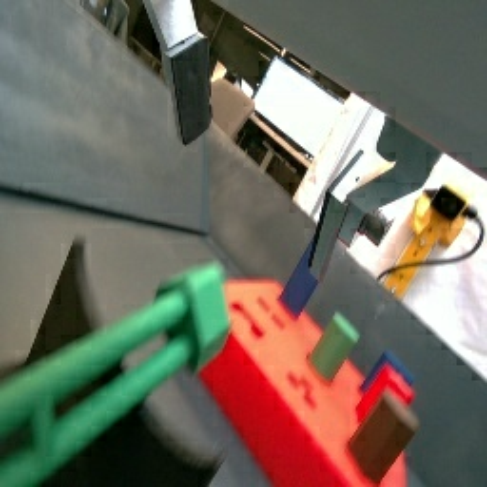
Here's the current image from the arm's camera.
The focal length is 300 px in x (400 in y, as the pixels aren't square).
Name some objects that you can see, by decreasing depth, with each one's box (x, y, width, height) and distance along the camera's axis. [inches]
- white monitor: [255, 57, 87, 99]; 81.6 in
- yellow device: [384, 185, 84, 114]; 20.5 in
- blue block: [280, 242, 38, 74]; 16.3 in
- blue block: [360, 350, 55, 42]; 14.5 in
- green cylinder block: [310, 312, 50, 68]; 12.7 in
- red block: [356, 365, 59, 57]; 11.8 in
- red block: [202, 282, 205, 205]; 9.4 in
- brown block: [348, 392, 71, 91]; 9.3 in

